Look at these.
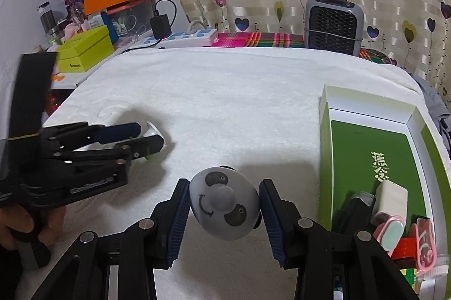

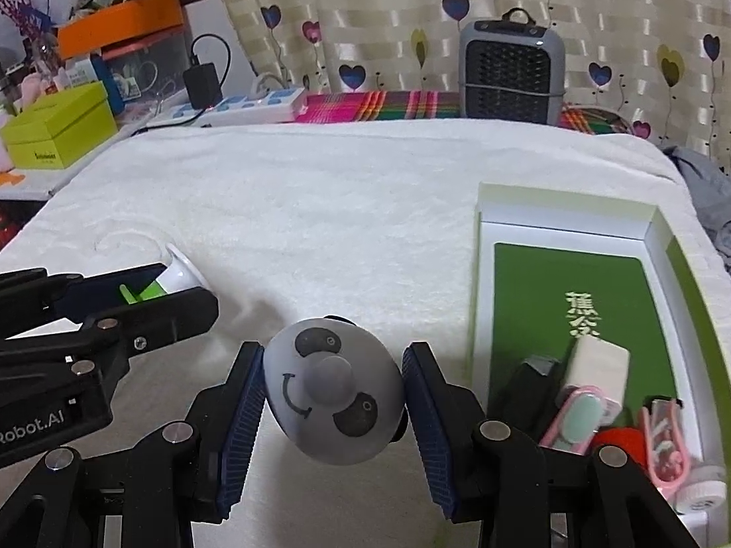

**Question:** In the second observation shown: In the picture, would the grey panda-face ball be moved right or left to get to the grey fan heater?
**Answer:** right

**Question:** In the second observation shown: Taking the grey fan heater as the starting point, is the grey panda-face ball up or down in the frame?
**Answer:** down

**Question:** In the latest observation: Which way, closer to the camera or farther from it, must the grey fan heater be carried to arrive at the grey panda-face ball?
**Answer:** closer

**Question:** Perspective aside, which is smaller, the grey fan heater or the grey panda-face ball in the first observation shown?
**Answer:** grey panda-face ball

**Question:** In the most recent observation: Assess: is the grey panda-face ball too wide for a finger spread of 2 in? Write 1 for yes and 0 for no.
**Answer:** 0

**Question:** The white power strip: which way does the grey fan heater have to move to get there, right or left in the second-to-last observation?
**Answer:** left

